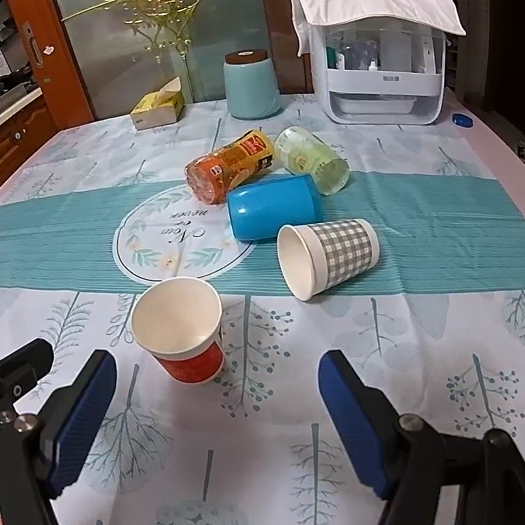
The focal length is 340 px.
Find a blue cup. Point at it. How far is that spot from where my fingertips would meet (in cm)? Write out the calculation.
Where the fingertips would meet: pixel (220, 357), depth ≈ 12.9 cm
Blue cup: pixel (260, 207), depth ≈ 35.8 cm
Ahead = object depth − fingertip depth = 35.8 − 12.9 = 22.9 cm
Right of the fingertips ≈ 4.5 cm
Down from the fingertips ≈ -9.8 cm
Straight-line distance = √(ahead² + right² + down²) = √(22.9² + 4.5² + (-9.8)²) = 25.3 cm
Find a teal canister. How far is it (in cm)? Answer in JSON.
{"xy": [250, 81], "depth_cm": 57.7}
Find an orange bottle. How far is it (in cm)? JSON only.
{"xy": [226, 167], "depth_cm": 42.9}
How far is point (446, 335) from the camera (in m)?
0.26
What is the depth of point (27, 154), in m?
1.56
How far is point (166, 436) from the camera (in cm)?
25.0
